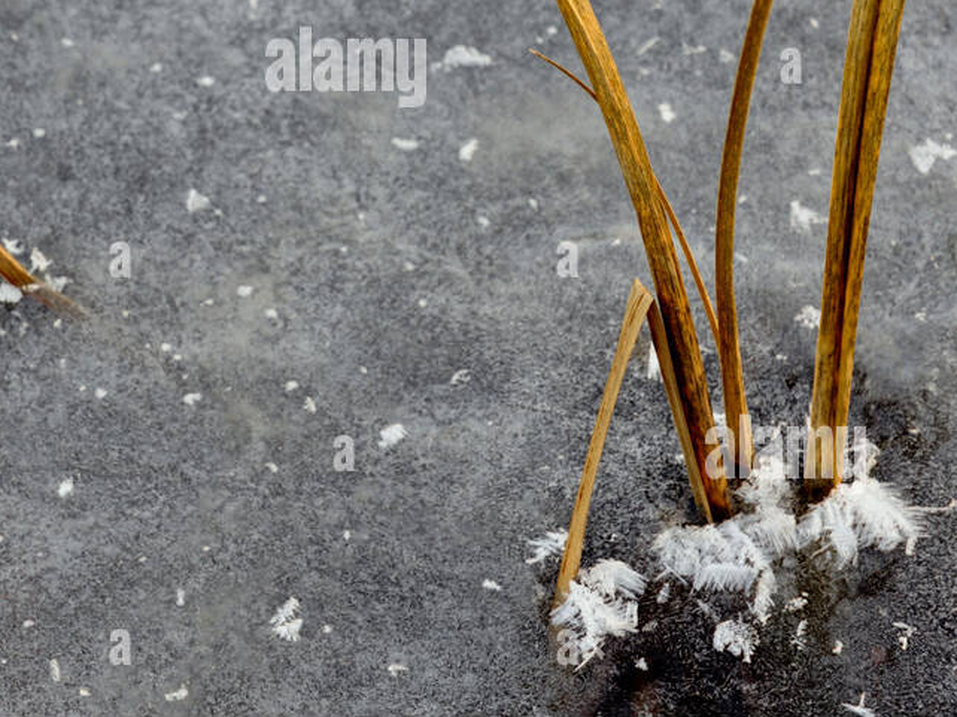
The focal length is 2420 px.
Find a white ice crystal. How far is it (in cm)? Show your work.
Location: (780, 540)
Endpoints: (658, 594), (896, 494)
Size in the image = √((896 − 658)² + (594 − 494)²) = 258 px
True size ≈ 8.5 cm
Distance from the camera = focal length × true size / size in the image = 2420 × 8.5 / 258 = 79.7 cm
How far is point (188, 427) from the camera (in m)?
0.844
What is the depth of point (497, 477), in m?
0.828
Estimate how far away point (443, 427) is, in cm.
84.2
